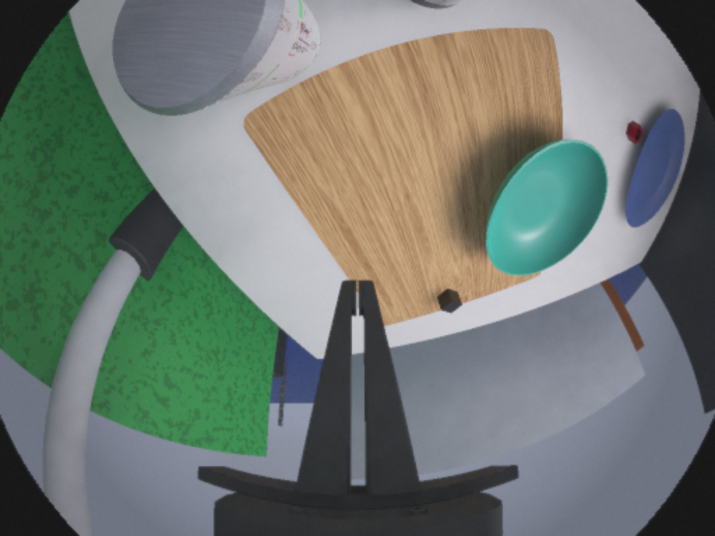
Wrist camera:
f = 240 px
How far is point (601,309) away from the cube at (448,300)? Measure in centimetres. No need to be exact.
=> 70 centimetres.
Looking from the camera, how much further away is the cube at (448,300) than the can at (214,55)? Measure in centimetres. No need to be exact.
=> 27 centimetres.
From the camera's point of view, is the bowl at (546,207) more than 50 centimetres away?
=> No.
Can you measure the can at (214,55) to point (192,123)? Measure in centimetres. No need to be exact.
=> 16 centimetres.
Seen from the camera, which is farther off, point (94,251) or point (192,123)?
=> Point (94,251).
